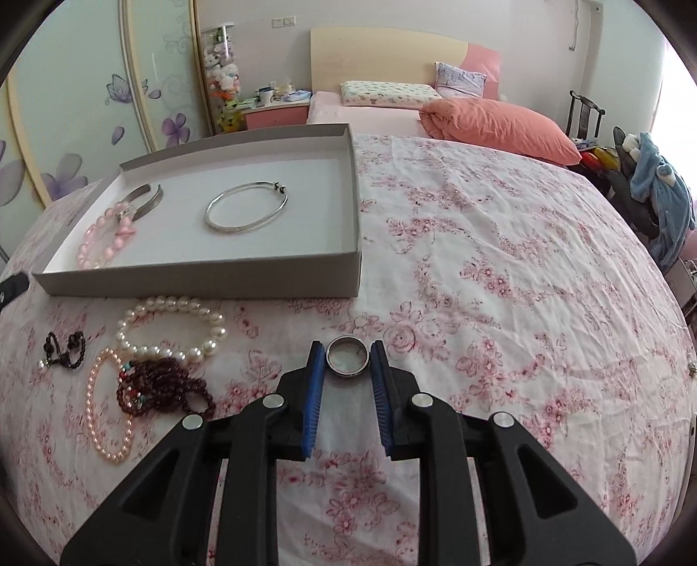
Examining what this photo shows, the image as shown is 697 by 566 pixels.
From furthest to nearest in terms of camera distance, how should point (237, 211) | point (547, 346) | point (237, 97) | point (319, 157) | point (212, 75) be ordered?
point (237, 97) > point (212, 75) > point (319, 157) > point (237, 211) > point (547, 346)

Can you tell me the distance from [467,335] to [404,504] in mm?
94

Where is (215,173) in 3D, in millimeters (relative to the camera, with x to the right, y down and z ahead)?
(-147, -122, 256)

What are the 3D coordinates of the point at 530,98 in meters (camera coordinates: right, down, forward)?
(1.708, -1.721, 1.615)

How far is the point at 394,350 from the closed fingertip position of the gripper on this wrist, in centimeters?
2.3

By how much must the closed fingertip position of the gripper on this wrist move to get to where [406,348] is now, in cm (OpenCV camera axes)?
(2.9, -0.3, 0.4)

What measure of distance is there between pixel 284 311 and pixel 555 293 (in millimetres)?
189

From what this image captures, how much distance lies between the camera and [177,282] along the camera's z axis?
13.4 centimetres

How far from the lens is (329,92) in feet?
5.456

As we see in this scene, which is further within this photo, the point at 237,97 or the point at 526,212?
the point at 237,97

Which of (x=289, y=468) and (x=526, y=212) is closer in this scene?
(x=289, y=468)

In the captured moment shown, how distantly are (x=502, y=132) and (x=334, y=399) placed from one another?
3.750 feet

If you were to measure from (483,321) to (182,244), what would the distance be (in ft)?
0.724

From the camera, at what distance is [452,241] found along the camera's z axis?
0.186 meters

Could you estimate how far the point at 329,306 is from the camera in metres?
0.150

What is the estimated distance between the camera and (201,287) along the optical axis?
0.455 feet

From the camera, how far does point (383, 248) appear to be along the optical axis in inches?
7.06

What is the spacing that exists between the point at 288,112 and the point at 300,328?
1877mm

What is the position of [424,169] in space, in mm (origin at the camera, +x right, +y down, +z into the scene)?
(81, -119, 258)

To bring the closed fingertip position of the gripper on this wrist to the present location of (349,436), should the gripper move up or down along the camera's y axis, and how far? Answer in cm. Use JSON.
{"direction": "down", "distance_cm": 3.1}

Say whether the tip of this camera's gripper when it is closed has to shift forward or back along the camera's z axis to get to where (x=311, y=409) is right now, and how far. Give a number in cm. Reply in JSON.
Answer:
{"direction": "back", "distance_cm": 5.2}

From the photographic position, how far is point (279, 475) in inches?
3.61

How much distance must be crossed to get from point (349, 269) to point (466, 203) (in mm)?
149

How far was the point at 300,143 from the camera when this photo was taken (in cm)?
26.8

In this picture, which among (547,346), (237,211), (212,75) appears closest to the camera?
(547,346)

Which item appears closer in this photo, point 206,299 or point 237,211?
point 206,299

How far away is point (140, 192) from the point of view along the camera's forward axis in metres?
0.242
